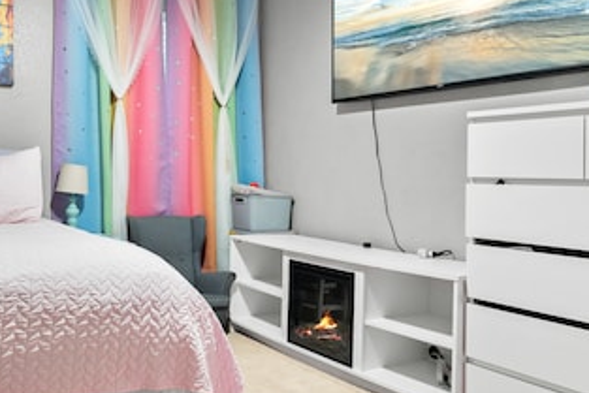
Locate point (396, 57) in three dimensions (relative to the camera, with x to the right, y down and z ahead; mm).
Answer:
(511, -740, 3052)

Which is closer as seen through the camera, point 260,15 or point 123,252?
point 123,252

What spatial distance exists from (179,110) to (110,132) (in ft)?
1.70

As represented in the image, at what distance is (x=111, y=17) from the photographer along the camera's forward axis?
130 inches

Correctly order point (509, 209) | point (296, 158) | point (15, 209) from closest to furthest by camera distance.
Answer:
1. point (509, 209)
2. point (15, 209)
3. point (296, 158)

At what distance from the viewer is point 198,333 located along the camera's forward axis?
66.9 inches

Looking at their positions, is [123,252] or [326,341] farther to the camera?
[326,341]

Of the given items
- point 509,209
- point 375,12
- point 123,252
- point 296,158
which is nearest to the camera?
point 123,252

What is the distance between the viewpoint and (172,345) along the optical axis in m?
1.63

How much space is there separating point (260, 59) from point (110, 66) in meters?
1.21

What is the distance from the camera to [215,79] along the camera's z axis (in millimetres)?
3773

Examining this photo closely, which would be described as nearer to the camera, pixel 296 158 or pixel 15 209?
pixel 15 209

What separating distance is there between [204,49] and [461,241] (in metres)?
2.01

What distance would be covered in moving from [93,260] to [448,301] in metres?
1.90

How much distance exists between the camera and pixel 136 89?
3.47 metres

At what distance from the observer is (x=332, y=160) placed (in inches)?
140

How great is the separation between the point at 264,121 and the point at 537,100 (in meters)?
1.97

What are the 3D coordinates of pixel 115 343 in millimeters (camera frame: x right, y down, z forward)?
(-504, 410, 1535)

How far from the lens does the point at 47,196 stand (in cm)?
318

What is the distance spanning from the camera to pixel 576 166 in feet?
6.63

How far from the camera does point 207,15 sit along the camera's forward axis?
147 inches

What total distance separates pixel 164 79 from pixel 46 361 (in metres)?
2.49

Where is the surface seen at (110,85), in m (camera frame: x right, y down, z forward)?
(-1.16, -0.69, 3.32)
